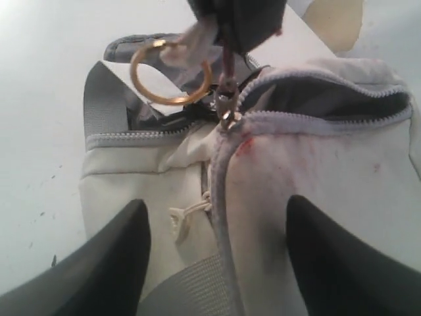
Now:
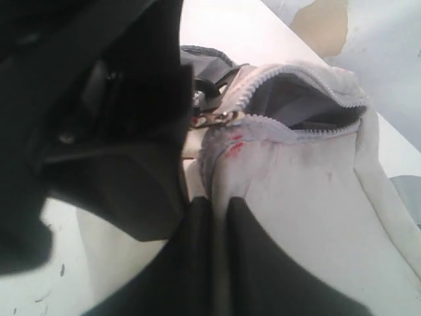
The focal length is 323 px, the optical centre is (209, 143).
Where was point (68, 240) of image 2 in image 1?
[62, 226]
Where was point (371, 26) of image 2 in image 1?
[386, 21]
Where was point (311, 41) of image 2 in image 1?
[323, 34]
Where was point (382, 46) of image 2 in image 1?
[397, 42]
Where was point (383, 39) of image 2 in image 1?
[399, 36]
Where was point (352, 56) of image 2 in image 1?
[365, 52]
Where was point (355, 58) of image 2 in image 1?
[368, 54]
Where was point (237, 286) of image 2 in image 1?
on the gripper
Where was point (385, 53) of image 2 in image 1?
[399, 50]
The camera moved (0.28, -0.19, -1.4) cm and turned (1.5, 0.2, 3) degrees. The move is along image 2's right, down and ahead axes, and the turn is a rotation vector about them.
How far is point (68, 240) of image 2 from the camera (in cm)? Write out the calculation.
Same point in image 1: (62, 226)
Lens distortion: small
With the camera's turn undone = (62, 226) rotated by (-1.5, -0.2, -3) degrees = (64, 243)
Shift in x = 64 − 68 = -4 px, too small to triangulate
Estimated depth ≈ 26.7 cm
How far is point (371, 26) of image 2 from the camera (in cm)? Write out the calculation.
Same point in image 1: (386, 21)
Lens distortion: small
With the camera's turn undone = (386, 21) rotated by (-1.5, -0.2, -3) degrees = (376, 22)
Shift in x = 376 − 371 = 5 px, too small to triangulate
Estimated depth ≈ 52.7 cm
